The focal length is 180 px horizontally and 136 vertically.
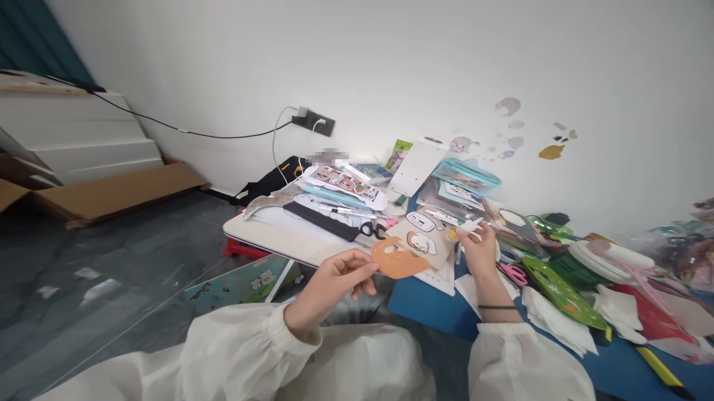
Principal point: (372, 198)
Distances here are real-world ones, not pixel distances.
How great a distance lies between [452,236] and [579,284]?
1.213 ft

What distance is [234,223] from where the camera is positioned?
30.4cm

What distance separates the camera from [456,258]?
15.33 inches

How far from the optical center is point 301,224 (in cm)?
33.8

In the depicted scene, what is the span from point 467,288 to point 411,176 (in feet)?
1.260

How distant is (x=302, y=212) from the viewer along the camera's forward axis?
0.361 meters

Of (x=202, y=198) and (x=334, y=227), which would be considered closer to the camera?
(x=334, y=227)

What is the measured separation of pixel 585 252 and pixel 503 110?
1.843 feet

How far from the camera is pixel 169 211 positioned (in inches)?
45.49

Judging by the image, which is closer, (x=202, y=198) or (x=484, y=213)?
(x=484, y=213)

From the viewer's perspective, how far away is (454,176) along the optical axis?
0.615 metres

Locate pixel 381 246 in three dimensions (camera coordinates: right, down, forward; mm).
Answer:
(12, 85, 235)

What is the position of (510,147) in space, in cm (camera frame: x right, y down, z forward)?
(48.3, -23.5, 61.8)

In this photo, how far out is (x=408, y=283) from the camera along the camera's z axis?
0.998 ft

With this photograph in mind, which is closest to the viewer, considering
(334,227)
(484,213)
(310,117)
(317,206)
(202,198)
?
(334,227)

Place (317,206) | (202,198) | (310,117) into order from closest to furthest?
(317,206) → (310,117) → (202,198)

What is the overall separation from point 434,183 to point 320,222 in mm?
447

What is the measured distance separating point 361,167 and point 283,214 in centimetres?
27.5

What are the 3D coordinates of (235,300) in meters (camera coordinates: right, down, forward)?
(-0.584, 0.585, 0.755)

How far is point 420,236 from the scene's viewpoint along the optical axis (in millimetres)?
390

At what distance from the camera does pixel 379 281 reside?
46.3cm

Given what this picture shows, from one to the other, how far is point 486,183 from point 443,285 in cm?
47.8

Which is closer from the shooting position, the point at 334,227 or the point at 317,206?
the point at 334,227
